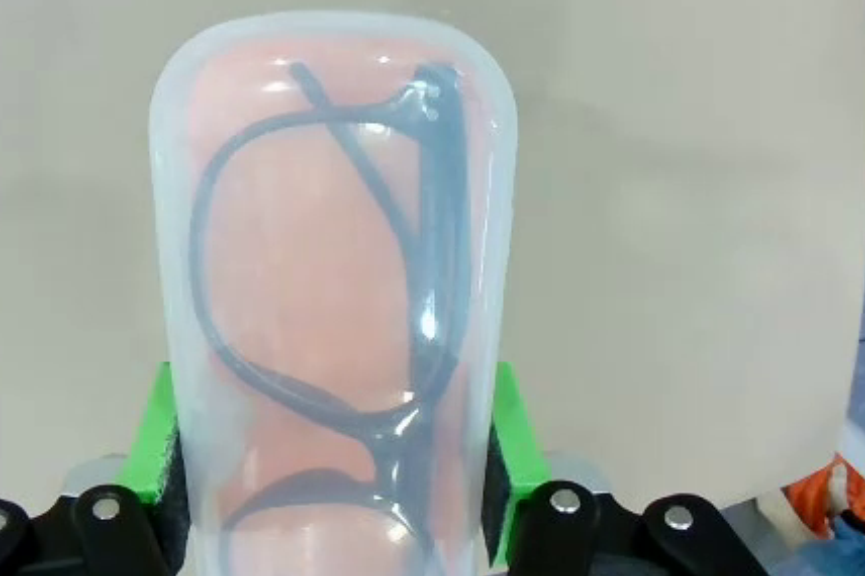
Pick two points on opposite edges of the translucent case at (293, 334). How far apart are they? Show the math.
True size ~ 5.6 cm
Edges: (169, 336), (500, 331)
Size in pixels = sqrt((500 - 169)**2 + (336 - 331)**2) = 331 px
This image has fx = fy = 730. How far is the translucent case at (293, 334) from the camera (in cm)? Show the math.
Distance = focal length * true size / size in pixels = 730 * 5.6 / 331 = 12.4 cm
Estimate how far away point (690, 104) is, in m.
0.299
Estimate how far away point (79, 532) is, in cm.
8.9
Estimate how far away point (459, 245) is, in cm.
11.8
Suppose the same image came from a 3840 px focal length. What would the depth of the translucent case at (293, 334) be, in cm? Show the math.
Distance = focal length * true size / size in pixels = 3840 * 5.6 / 331 = 65.0 cm
